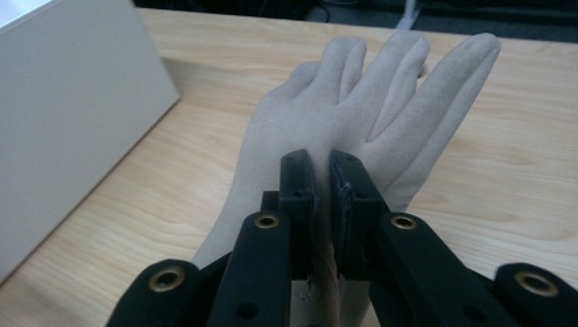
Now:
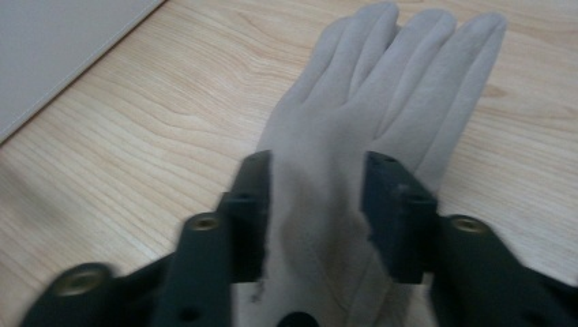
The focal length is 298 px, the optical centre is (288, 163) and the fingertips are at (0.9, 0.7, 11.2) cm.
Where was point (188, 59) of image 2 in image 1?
[174, 176]
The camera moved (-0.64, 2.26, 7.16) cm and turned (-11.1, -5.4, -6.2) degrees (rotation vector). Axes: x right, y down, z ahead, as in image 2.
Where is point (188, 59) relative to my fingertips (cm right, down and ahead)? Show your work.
Same point in image 1: (174, 176)
Lens distortion: small
With the camera's turn undone = (174, 176) rotated by (11.1, 5.4, 6.2) degrees = (206, 108)
Shift in y = 108 - 59 = 49 px
Pixels from centre = 108 - 163 = -55 px
Depth = (focal length · move down - pixels from centre · move ahead) / shift = (298 · 2.26 - (-55) · 7.16) / 49 = (673.48 - (-393.8)) / 49 = 1067.28 / 49 = 21.8 cm
Right of the camera = (x - centre x) · depth / focal length = (188 - 288) · 21.8 / 298 = -7.3 cm
Down from the camera = (y - centre y) · depth / focal length = (59 - 163) · 21.8 / 298 = -7.6 cm
From the fingertips = (right, down, depth) - fingertips = (-7.3, -7.6, 21.8) - (0.9, 0.7, 11.2) = (-8.2, -8.3, 10.6) cm
Would closing now pinch that exact spot? no
